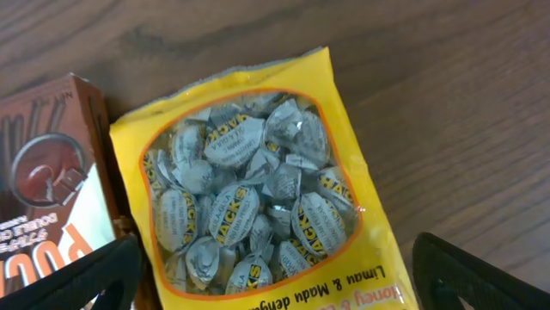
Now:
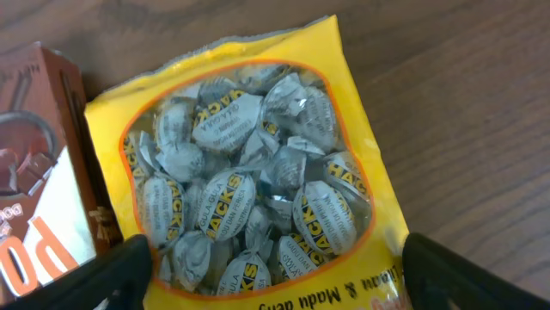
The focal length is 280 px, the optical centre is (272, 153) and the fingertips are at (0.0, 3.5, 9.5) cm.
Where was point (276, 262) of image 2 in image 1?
[277, 263]
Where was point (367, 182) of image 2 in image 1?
[354, 193]
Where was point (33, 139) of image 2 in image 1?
[67, 156]
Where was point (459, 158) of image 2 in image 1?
[438, 171]
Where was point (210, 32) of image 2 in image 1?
[218, 60]
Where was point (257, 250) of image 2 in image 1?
[260, 253]
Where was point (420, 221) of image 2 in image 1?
[405, 227]
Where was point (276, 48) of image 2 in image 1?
[276, 77]
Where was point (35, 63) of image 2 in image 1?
[69, 90]
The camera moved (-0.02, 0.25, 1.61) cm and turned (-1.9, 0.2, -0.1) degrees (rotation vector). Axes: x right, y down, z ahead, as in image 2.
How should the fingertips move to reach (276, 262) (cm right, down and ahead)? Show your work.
In image 1: (277, 263)
Lens distortion: small
Without the rotation = (277, 263) rotated by (1.9, -0.2, 0.1) degrees = (276, 252)
Disparity in y = 252 − 262 = -10 px
Pixels from centre = 252 − 153 = 99 px
Depth = (focal length × move down − pixels from centre × move ahead) / disparity = (280 × 0.25 − 99 × 1.61) / (-10) = (70 − 159.39) / (-10) = -89.39 / (-10) = 8.9 cm
Right of the camera = (x − centre x) × depth / focal length = (276 − 272) × 8.9 / 280 = 0.1 cm
Down from the camera = (y − centre y) × depth / focal length = (262 − 153) × 8.9 / 280 = 3.5 cm
Offset = (right, down, depth) − fingertips = (0.1, 3.5, 8.9) − (0.0, 3.5, 9.5) = (0.1, 0.0, -0.6) cm
Between the fingers? yes
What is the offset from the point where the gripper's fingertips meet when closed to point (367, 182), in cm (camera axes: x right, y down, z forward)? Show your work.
In image 1: (354, 193)
Lens distortion: small, but there's too little parallax to triangulate reliably
Depth ≈ 9.6 cm
Right of the camera = (x − centre x) × depth / focal length = (367 − 272) × 9.6 / 280 = 3.3 cm
Down from the camera = (y − centre y) × depth / focal length = (182 − 153) × 9.6 / 280 = 1.0 cm
Offset = (right, down, depth) − fingertips = (3.3, 1.0, 9.6) − (0.0, 3.5, 9.5) = (3.3, -2.5, 0.1) cm
Between the fingers? no
